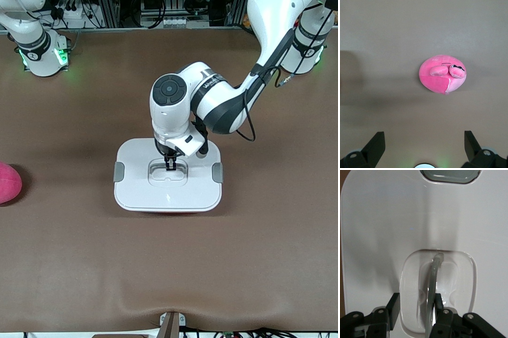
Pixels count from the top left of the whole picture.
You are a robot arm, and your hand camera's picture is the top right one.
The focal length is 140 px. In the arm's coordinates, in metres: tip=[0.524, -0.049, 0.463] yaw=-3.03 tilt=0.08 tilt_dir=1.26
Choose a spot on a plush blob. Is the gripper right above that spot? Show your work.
Plush blob: pixel (437, 79)
Where the gripper would land: (432, 83)
Gap right in the image ≈ 0.019 m
Gap up in the image ≈ 0.018 m
Image right, in the arm's axes = (cos(yaw), sin(yaw)) = (cos(-3.03), sin(-3.03)) = (-0.994, -0.111)
Image up, in the arm's axes = (-sin(yaw), cos(yaw)) = (0.111, -0.994)
Move = gap right × image right + gap up × image up = 0.019 × (-0.994, -0.111) + 0.018 × (0.111, -0.994) = (-0.017, -0.020) m
New position = tip + move = (0.524, -0.049) + (-0.017, -0.020) = (0.507, -0.069) m
Distance to move = √((-0.017)² + (-0.020)²) = 0.026 m
Lined up (within 0.02 m)? 0.026 ≥ 0.02, so no
